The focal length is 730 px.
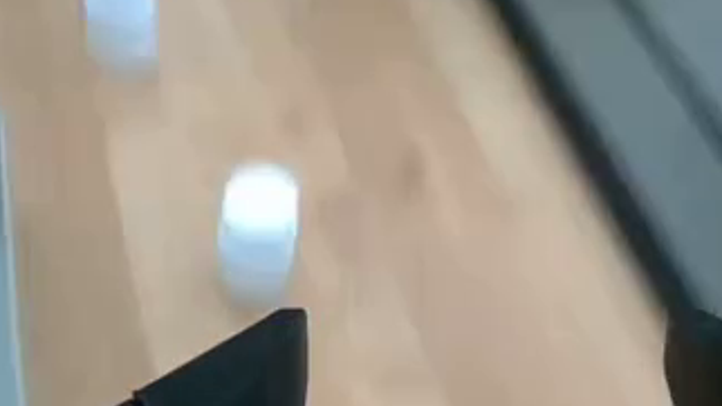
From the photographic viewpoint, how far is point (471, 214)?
454 mm

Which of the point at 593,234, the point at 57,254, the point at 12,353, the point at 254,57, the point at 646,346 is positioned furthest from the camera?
the point at 254,57

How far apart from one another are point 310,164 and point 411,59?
0.124 m

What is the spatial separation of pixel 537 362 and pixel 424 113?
0.185m

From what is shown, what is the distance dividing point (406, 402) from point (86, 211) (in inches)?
8.01

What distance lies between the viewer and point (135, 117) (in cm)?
45.0

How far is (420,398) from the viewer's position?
38.1cm

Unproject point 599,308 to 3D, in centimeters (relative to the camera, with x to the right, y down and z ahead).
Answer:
(14.6, 6.4, 43.1)

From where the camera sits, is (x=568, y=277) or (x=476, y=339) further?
(x=568, y=277)

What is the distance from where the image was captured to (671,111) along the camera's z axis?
178.4 cm

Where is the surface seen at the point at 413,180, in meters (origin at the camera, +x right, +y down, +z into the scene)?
(0.034, -0.014, 0.461)

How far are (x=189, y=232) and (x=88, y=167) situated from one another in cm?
7.1

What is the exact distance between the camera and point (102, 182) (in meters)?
0.421

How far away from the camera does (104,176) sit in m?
0.424

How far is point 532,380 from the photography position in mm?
397

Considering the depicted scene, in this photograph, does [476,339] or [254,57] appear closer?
[476,339]

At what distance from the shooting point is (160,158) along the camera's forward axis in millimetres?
438

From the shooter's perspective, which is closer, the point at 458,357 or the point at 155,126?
the point at 458,357

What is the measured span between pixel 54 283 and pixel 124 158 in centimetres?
8.6

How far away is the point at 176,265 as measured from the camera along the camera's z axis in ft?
1.314

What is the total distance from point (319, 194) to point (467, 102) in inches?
5.32

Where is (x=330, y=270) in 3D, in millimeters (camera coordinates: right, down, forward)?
(-16, 38, 415)

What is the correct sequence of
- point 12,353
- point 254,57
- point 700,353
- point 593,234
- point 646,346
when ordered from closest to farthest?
point 700,353 → point 12,353 → point 646,346 → point 593,234 → point 254,57
